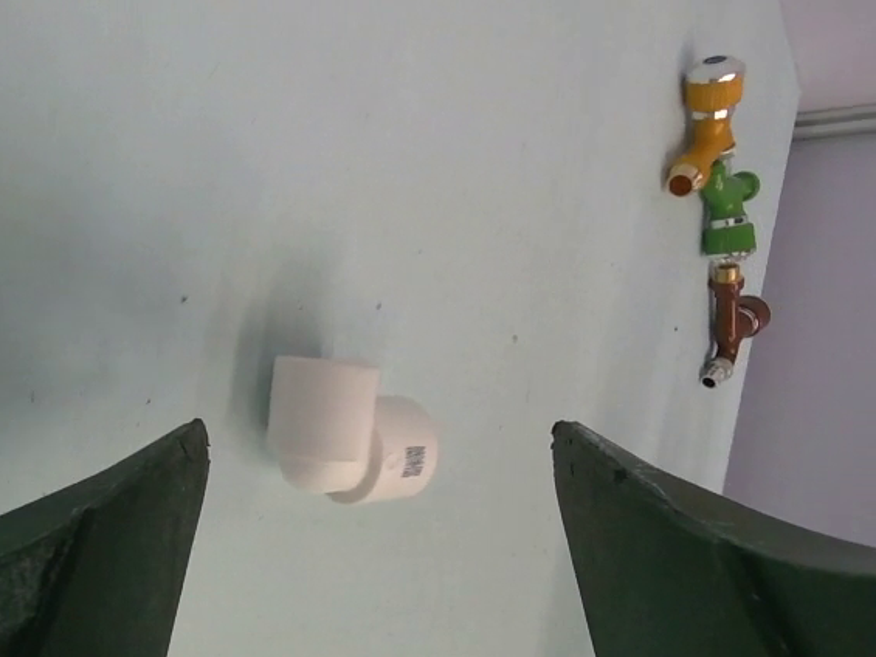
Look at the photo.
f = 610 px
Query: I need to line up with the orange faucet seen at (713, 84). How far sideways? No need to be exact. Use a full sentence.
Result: The left/right displacement of the orange faucet seen at (713, 84) relative to the tool tip is 24 centimetres right.
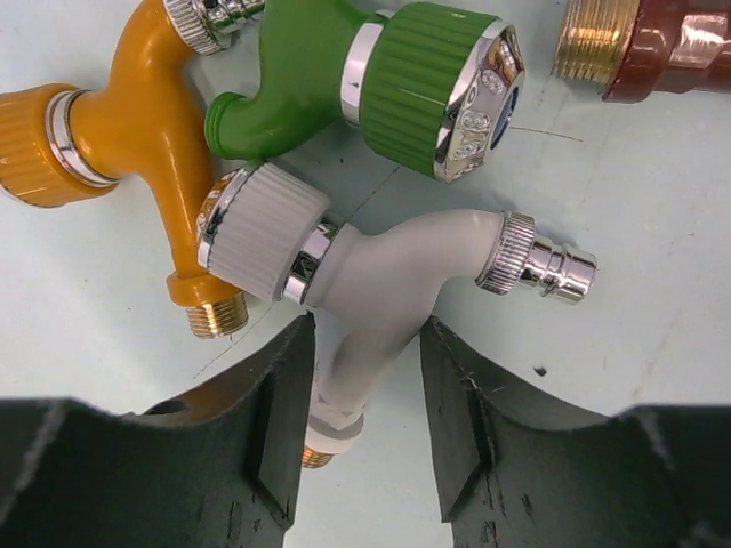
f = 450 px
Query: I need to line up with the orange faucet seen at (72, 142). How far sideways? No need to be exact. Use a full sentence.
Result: The left/right displacement of the orange faucet seen at (72, 142) relative to the tool tip is 10 centimetres left.
